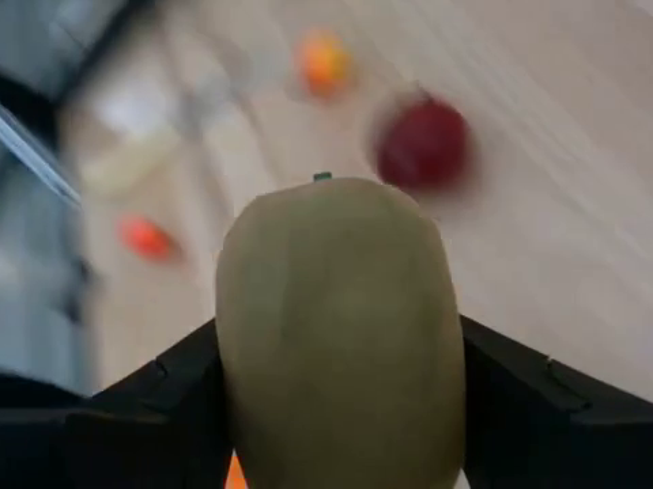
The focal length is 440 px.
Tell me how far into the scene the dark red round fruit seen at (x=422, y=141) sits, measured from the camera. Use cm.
19.5cm
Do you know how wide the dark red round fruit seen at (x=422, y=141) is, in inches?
1.5in
